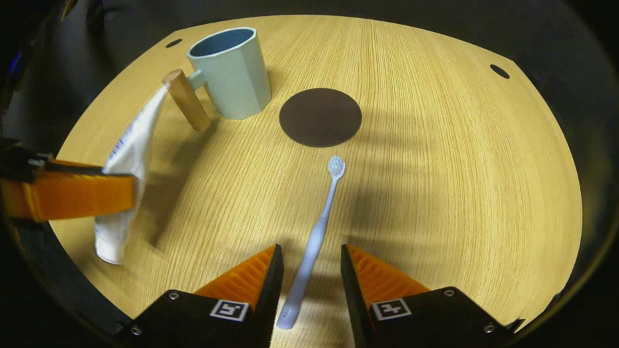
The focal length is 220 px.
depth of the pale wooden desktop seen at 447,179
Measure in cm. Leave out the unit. 17.8
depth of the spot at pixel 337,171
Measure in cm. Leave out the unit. 18.6
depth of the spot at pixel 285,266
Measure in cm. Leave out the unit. 15.6
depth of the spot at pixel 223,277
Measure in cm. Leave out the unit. 10.0
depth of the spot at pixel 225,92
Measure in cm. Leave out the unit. 18.9
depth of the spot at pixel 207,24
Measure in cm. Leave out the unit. 42.7
